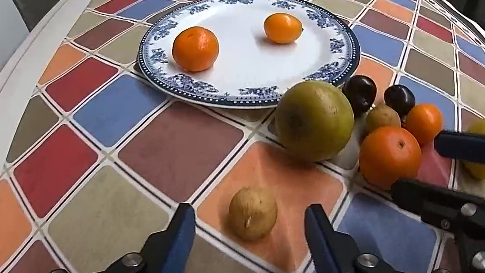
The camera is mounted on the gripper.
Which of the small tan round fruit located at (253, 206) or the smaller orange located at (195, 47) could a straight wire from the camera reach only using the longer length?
The smaller orange.
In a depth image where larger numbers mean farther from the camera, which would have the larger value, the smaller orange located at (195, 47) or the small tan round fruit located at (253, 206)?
The smaller orange.
